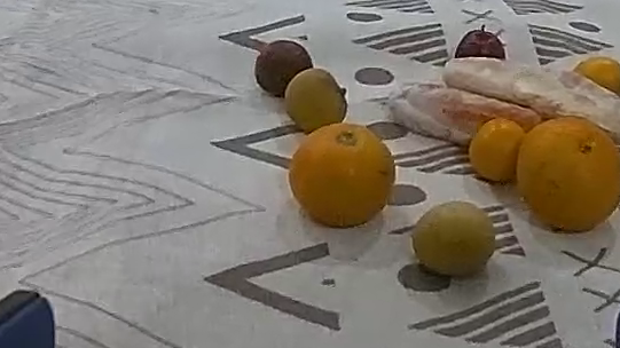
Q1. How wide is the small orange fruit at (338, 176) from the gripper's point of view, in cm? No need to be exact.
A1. The real-world width of the small orange fruit at (338, 176) is close to 4 cm.

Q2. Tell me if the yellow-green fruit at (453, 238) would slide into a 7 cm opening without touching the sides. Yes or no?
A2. yes

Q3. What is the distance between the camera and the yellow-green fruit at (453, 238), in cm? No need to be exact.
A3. The yellow-green fruit at (453, 238) sits 29 cm from the camera.

